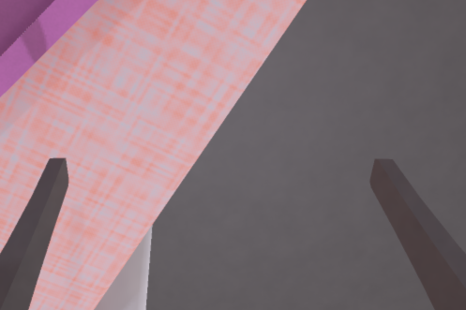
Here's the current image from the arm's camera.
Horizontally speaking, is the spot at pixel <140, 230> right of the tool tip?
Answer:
no
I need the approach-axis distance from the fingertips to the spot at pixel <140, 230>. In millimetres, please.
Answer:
about 32 mm
